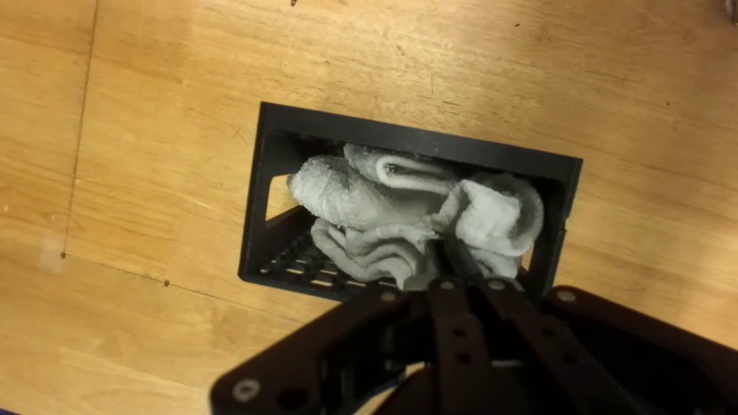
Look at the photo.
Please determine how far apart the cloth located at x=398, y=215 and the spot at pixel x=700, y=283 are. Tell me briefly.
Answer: Around 24.7 centimetres.
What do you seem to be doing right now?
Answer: I seem to be putting cloth into a basket or taking it out.
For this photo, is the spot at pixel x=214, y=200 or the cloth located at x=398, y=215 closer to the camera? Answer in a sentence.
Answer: The cloth located at x=398, y=215 is closer to the camera.
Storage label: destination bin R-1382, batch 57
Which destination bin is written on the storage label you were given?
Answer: Bin R-1382
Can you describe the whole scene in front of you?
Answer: I'm looking down at a black, open-topped plastic basket resting on a light brown wooden surface. Crumpled whitish cloth is bunched up inside it, and slots are visible in its bottom. My dark gripper reaches in from the lower edge of the view.
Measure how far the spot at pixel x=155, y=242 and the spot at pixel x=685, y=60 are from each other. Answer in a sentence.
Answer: It comes to 39.9 centimetres.
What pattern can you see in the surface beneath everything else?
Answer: Wood grain with thin seam lines
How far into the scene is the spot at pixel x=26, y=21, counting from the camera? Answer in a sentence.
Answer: The camera is 31.3 centimetres from the spot at pixel x=26, y=21.
